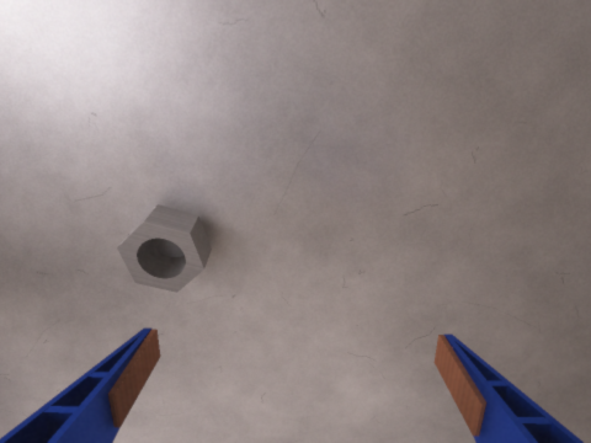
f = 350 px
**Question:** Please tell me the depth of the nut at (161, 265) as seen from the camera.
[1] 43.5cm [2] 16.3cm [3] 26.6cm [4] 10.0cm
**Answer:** 2

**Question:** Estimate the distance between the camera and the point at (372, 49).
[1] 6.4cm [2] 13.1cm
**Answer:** 2

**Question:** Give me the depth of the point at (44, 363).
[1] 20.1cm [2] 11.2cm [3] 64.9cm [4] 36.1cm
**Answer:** 1

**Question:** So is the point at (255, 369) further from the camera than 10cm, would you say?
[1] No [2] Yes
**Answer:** 2

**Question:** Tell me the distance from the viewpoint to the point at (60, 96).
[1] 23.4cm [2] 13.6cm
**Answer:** 2

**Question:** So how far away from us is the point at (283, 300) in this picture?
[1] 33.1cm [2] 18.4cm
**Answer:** 2

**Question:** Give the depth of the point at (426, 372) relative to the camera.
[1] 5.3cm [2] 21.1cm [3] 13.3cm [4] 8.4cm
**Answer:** 2

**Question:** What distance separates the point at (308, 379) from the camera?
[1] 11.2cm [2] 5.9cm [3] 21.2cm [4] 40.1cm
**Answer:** 3

